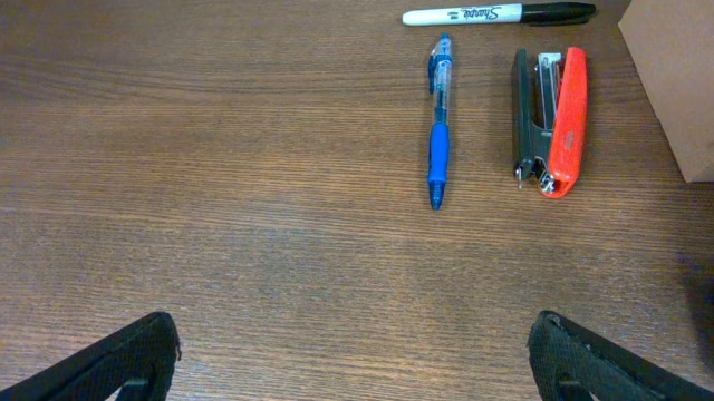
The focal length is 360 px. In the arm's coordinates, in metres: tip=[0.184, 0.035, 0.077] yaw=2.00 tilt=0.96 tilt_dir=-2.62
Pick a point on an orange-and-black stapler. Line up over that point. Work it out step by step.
Orange-and-black stapler: pixel (549, 115)
Where the gripper would land: (378, 360)
Gap right in the image ~ 0.102 m
Gap up in the image ~ 0.128 m
Image right, in the arm's axes = (cos(yaw), sin(yaw)) = (cos(2.00), sin(2.00)) = (-0.416, 0.909)
Image up, in the arm's axes = (-sin(yaw), cos(yaw)) = (-0.909, -0.416)
Move = gap right * image right + gap up * image up = 0.102 * (-0.416, 0.909) + 0.128 * (-0.909, -0.416) = (-0.159, 0.039) m
Target = tip + move = (0.184, 0.035) + (-0.159, 0.039) = (0.025, 0.074) m
Distance to move = sqrt((-0.159)**2 + 0.039**2) = 0.164 m
Already lined up (within 0.02 m)? 0.164 >= 0.02, so no
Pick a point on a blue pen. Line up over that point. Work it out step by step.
Blue pen: pixel (440, 60)
Where the gripper would land: (378, 360)
Gap right in the image ~ 0.047 m
Gap up in the image ~ 0.191 m
Image right, in the arm's axes = (cos(yaw), sin(yaw)) = (cos(2.00), sin(2.00)) = (-0.416, 0.909)
Image up, in the arm's axes = (-sin(yaw), cos(yaw)) = (-0.909, -0.416)
Move = gap right * image right + gap up * image up = 0.047 * (-0.416, 0.909) + 0.191 * (-0.909, -0.416) = (-0.193, -0.037) m
Target = tip + move = (0.184, 0.035) + (-0.193, -0.037) = (-0.009, -0.002) m
Distance to move = sqrt((-0.193)**2 + (-0.037)**2) = 0.197 m
Already lined up (within 0.02 m)? 0.197 >= 0.02, so no
